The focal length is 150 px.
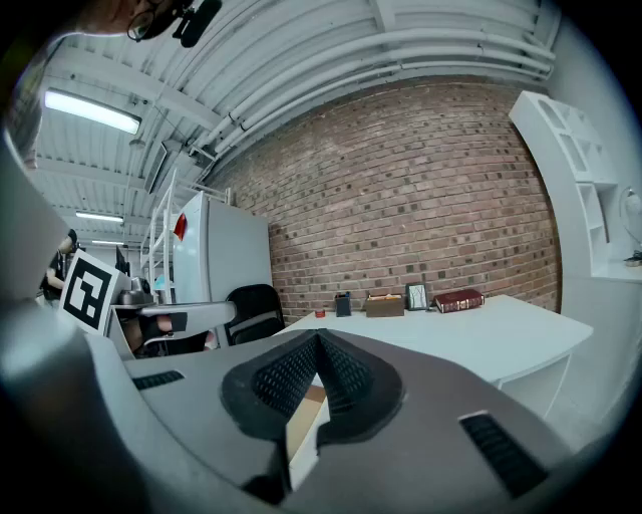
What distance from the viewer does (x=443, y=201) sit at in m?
0.719

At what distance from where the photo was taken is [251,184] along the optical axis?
140.8 cm

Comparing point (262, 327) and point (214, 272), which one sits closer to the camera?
point (214, 272)

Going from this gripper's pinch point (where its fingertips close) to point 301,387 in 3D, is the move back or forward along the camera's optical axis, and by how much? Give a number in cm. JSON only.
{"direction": "back", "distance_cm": 2.6}

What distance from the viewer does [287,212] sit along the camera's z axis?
118.2 cm

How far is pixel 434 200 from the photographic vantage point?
29.23 inches

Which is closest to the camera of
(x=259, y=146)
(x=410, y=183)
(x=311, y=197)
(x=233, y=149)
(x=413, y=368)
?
(x=413, y=368)

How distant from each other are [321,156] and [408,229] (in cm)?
84.9

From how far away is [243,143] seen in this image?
1.520 m

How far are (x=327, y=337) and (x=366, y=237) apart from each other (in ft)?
2.906

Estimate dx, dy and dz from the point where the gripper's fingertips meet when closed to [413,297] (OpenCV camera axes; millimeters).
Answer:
(527, 184, 642)

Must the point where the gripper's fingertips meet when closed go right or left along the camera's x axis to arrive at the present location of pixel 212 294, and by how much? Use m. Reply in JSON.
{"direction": "left", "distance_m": 0.556}

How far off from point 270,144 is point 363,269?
1533 millimetres

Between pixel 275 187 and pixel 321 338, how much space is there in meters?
1.391

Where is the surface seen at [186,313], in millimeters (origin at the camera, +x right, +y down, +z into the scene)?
(-132, 58, 116)

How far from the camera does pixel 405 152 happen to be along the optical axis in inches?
31.92

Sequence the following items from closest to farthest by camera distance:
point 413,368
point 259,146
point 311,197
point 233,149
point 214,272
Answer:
point 413,368
point 214,272
point 311,197
point 259,146
point 233,149

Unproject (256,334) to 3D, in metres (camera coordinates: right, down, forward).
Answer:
(-0.383, 0.482, 0.817)

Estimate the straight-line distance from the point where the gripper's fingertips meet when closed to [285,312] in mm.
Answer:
1159

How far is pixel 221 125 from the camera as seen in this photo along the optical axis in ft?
3.554

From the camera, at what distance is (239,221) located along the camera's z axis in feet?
3.010

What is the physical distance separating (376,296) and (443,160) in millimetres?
966

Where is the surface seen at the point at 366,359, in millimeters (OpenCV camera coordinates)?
(23, 51, 63)

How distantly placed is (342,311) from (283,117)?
1.857m

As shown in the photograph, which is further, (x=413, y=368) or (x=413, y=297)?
(x=413, y=297)

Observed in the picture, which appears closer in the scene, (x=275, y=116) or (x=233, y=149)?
(x=275, y=116)

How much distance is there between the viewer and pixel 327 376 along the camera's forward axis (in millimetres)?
86
